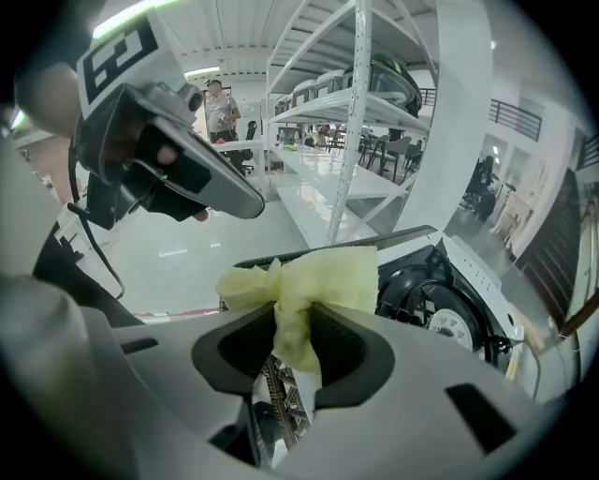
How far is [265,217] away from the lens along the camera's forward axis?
5.235ft

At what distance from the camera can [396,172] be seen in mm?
2006

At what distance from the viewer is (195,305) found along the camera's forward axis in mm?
806

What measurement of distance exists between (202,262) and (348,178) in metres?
1.257

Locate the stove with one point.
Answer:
[440, 299]

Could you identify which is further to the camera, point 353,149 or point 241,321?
point 353,149

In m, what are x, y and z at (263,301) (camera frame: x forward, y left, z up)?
(0.103, 0.026, -0.053)

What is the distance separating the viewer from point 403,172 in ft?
6.540

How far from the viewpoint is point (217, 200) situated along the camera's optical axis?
9.4 centimetres

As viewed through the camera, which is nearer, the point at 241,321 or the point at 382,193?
the point at 241,321

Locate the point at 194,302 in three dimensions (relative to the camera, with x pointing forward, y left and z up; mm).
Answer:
(820, 724, -487)

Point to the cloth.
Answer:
(309, 281)

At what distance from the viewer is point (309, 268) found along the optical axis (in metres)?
0.115

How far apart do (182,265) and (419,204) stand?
177.7 centimetres

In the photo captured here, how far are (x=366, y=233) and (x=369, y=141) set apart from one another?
8.481 ft

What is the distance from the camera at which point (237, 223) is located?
151.0 centimetres

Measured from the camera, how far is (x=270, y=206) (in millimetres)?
1782

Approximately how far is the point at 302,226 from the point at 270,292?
3.640 feet
